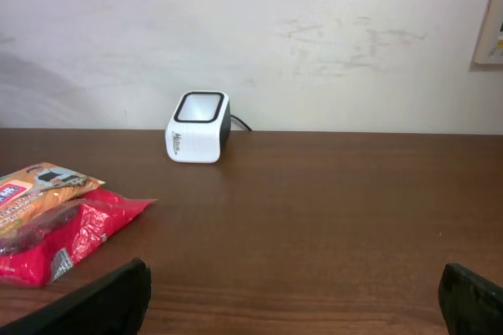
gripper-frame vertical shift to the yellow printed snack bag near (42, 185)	down: 103 mm
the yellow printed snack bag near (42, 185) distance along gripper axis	251 mm
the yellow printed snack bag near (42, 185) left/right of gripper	left
